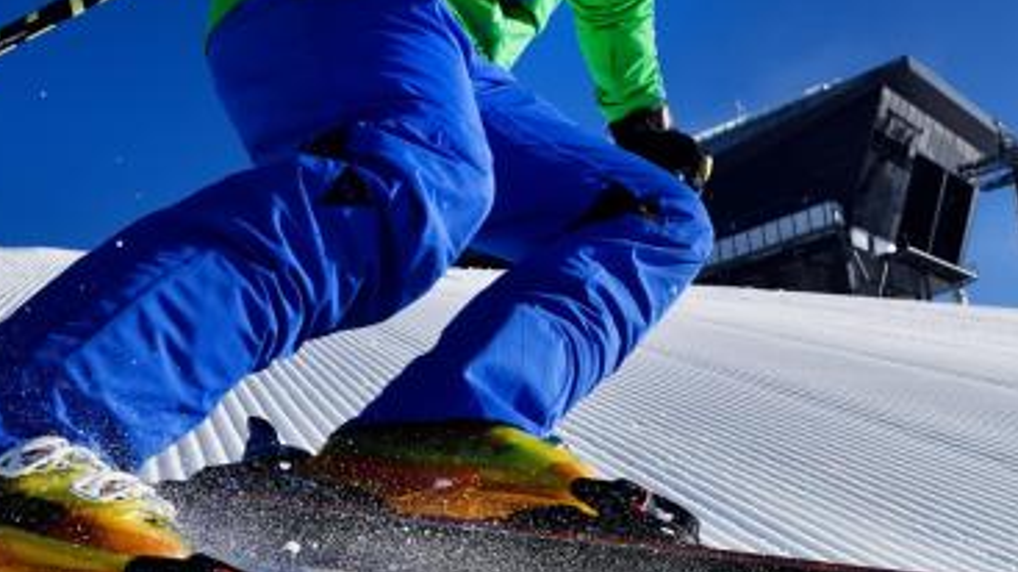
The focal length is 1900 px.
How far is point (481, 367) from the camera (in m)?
1.568
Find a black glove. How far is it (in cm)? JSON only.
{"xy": [664, 145], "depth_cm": 211.7}
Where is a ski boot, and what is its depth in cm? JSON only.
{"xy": [492, 478], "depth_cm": 153.5}
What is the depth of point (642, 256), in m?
1.775
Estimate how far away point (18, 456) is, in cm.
123.0
